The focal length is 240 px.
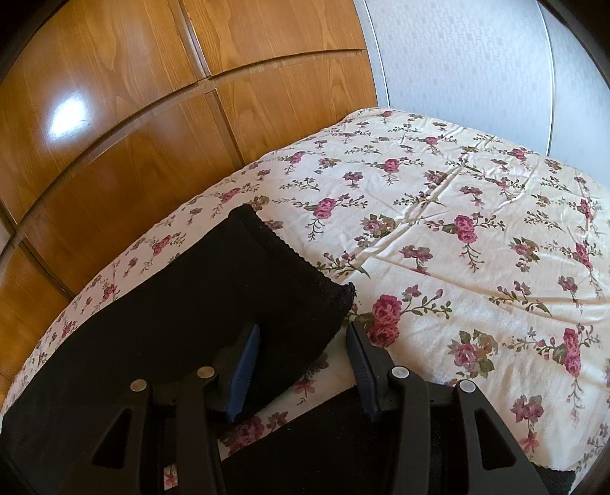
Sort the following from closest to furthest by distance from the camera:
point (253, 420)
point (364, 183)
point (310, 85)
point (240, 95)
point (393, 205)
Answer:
point (253, 420)
point (393, 205)
point (364, 183)
point (240, 95)
point (310, 85)

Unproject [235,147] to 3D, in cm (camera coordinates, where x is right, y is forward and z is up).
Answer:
(-10.8, 33.4, 18.8)

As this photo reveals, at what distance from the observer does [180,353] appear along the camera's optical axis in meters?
0.125

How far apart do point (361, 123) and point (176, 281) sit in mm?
349

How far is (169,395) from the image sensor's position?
0.206 ft

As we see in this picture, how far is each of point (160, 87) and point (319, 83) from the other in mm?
280

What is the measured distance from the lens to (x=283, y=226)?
0.638ft

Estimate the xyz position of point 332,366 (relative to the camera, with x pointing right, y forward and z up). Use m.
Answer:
(0.015, 0.111, -0.052)

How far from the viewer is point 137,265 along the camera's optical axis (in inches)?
8.73

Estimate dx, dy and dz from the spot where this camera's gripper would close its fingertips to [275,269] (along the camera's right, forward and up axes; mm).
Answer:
(-18, 17, 33)

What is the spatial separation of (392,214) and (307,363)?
12.6 centimetres

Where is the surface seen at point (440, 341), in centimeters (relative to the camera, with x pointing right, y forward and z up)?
(6.9, 9.8, -3.9)

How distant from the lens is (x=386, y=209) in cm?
17.6

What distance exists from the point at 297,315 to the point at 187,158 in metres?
0.307

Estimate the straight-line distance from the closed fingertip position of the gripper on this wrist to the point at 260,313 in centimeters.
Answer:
2.7

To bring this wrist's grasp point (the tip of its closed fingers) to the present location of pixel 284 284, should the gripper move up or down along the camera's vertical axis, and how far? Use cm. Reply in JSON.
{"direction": "up", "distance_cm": 2.4}

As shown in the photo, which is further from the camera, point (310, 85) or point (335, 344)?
point (310, 85)

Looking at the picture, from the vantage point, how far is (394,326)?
113mm

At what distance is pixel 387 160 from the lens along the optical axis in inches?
9.05

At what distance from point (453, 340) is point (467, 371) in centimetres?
1.8

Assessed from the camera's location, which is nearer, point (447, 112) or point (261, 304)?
point (261, 304)

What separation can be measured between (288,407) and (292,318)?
0.048 m

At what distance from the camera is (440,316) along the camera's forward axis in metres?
0.107

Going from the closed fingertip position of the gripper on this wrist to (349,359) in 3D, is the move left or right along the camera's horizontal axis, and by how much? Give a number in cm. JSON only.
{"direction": "right", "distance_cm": 2.1}

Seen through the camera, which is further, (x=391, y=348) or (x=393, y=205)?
(x=393, y=205)

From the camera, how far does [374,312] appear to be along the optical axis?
122mm

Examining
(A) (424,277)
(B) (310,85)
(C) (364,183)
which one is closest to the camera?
(A) (424,277)
